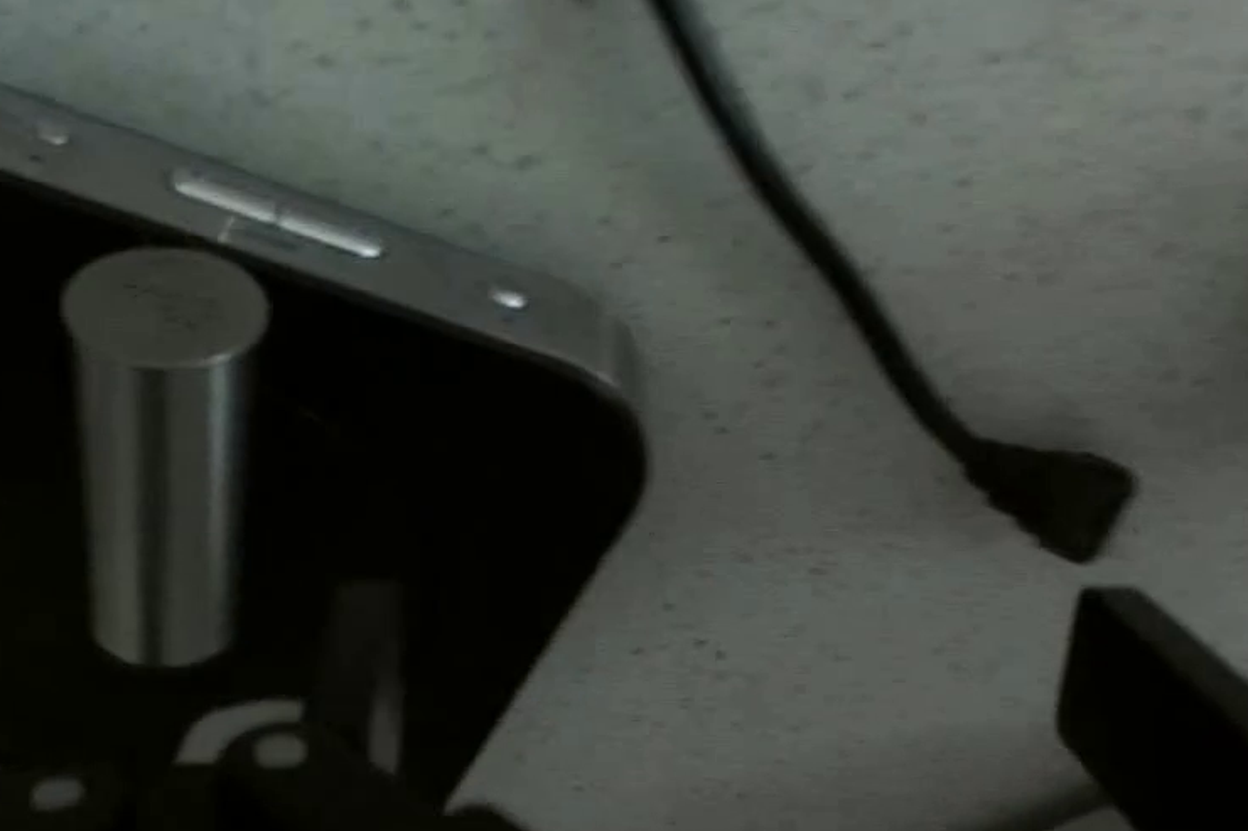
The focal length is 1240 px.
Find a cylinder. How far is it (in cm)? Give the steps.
Position in the image: (161, 304)
Edge pixels: (81, 456), (245, 456)
Apparent size = 245 - 81 = 164 px
Real size ≈ 2.8 cm
Distance = focal length × real size / apparent size = 1240 × 2.8 / 164 = 21.2 cm
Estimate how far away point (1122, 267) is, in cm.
26.4
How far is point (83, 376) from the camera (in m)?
0.206
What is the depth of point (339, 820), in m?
0.104
